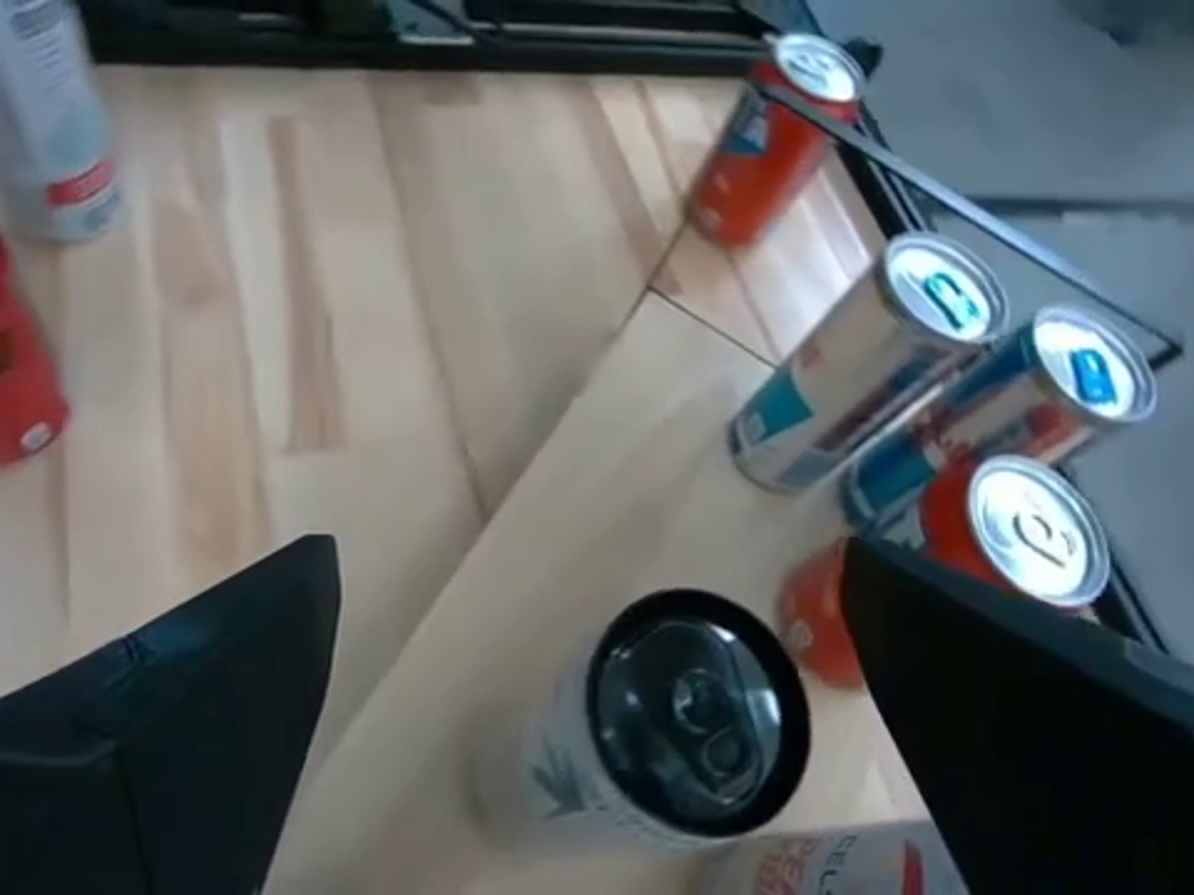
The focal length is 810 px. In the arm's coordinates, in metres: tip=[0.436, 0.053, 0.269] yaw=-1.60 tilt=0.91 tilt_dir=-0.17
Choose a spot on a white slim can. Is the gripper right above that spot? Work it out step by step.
White slim can: at (695, 709)
Going straight down, the gripper lands at: (453, 795)
Offset right in the picture ≈ 0.040 m
Offset up in the picture ≈ 0.000 m
Picture right, in the arm's axes = (cos(yaw), sin(yaw)) = (cos(-1.60), sin(-1.60)) = (-0.029, -1.000)
Picture up, in the arm's axes = (-sin(yaw), cos(yaw)) = (1.000, -0.029)
Move = offset right × picture right + offset up × picture up = 0.040 × (-0.029, -1.000) + 0.000 × (1.000, -0.029) = (-0.001, -0.040) m
Goal = tip + move = (0.436, 0.053) + (-0.001, -0.040) = (0.435, 0.013) m
Distance to move = √((-0.001)² + (-0.040)²) = 0.040 m
Lined up (within 0.02 m)? 0.040 ≥ 0.02, so no
